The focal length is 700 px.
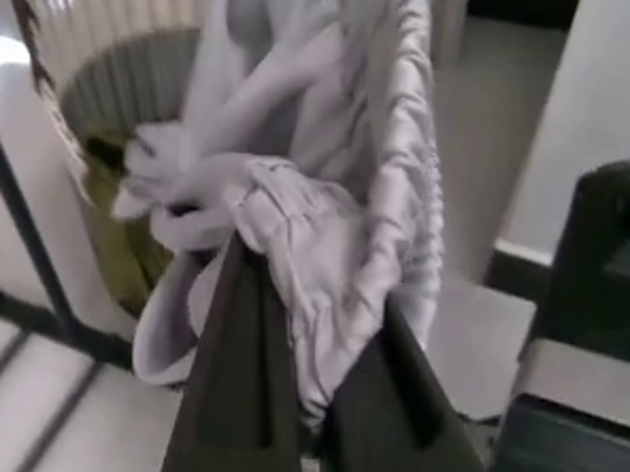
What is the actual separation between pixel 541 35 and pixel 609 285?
1264 millimetres

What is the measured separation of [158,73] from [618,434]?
35.78 inches

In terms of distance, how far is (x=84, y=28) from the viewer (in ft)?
3.278

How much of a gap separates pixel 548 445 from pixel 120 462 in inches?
25.41

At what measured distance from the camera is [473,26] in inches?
67.17

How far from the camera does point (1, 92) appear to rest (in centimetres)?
153.0

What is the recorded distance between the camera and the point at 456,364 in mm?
1065

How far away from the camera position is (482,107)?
1.506m

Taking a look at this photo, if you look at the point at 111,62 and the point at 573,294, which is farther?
the point at 111,62

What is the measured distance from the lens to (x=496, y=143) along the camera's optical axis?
142.4 cm

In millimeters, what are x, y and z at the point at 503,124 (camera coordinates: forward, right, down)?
(1467, 376, -226)

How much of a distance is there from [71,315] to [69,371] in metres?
0.096

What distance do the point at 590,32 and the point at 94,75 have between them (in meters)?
0.687

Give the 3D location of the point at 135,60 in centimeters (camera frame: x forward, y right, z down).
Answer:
(110.6, -29.5, -28.7)

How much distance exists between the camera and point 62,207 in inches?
50.11

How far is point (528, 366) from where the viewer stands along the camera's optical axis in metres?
0.515

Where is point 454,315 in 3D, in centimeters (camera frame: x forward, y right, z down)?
(112.9, 21.7, 12.8)

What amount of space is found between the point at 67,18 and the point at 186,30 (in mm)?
213

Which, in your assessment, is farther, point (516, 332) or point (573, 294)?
point (516, 332)

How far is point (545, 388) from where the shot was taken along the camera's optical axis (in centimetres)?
50.1
